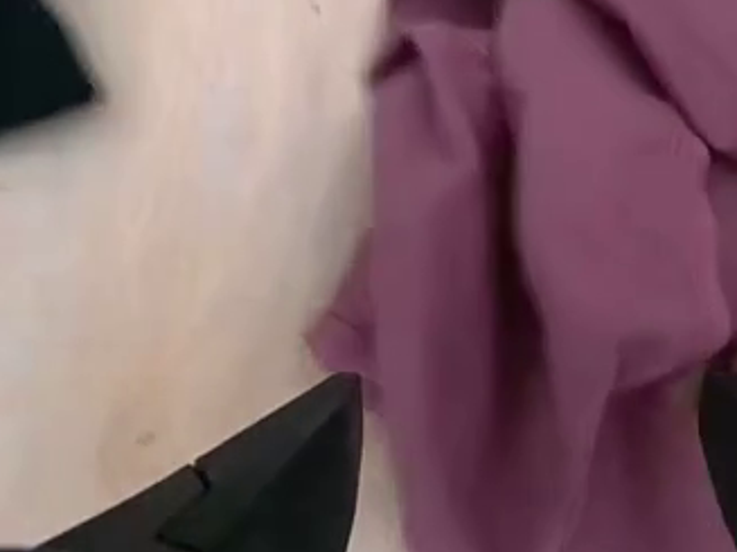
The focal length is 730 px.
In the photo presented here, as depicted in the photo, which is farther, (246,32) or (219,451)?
(246,32)

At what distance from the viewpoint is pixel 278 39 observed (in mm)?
174

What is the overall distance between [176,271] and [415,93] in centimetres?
6.9

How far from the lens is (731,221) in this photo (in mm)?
140

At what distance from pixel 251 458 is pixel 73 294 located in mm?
103

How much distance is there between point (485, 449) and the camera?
0.414 ft

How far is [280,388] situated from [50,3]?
9.8cm

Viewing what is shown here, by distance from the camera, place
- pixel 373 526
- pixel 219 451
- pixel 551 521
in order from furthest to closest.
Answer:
pixel 373 526, pixel 551 521, pixel 219 451

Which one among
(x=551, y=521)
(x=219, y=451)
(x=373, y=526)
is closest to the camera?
(x=219, y=451)

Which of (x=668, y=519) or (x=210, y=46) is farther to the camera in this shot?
(x=210, y=46)

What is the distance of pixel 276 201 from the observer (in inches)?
6.71

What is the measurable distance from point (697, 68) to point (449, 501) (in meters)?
0.098

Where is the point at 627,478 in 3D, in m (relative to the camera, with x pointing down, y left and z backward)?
(0.040, -0.052, -0.139)

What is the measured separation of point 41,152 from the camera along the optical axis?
16.7 cm

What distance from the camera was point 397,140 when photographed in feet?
0.439

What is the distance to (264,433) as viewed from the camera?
0.084 meters

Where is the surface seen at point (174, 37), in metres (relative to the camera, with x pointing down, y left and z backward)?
(-0.054, 0.043, -0.172)

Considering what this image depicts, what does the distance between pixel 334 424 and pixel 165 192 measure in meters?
0.096

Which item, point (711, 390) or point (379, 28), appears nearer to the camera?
point (711, 390)

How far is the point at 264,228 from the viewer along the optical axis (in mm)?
170

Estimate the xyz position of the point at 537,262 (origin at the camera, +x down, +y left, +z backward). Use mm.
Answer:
(-2, -28, -119)

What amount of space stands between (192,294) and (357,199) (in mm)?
43

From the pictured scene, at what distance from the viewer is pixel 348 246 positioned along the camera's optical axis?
171 millimetres
